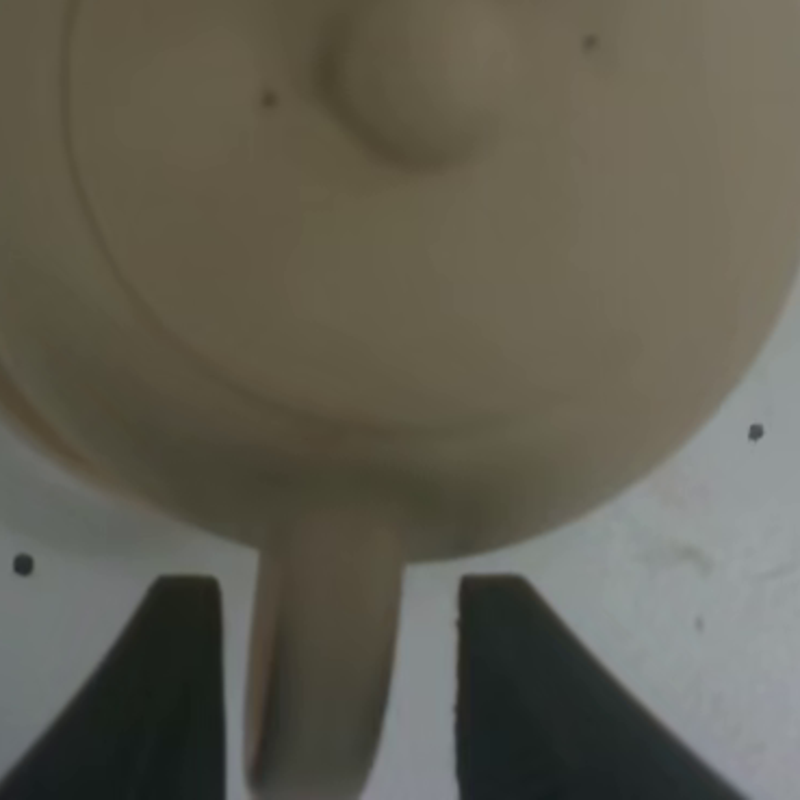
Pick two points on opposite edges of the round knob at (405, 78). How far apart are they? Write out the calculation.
Actual span: about 1.9 cm
Opposite edges: (339, 78), (517, 78)
Apparent span = 517 - 339 = 178 px
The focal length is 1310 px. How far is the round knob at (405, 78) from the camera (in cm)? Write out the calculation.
Distance from the camera = focal length * actual span / apparent span = 1310 * 1.9 / 178 = 14.0 cm
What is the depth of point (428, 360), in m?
0.141
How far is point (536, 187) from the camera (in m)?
0.142
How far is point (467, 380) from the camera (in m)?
0.142
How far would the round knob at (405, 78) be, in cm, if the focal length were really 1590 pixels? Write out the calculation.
Distance from the camera = focal length * actual span / apparent span = 1590 * 1.9 / 178 = 17.0 cm
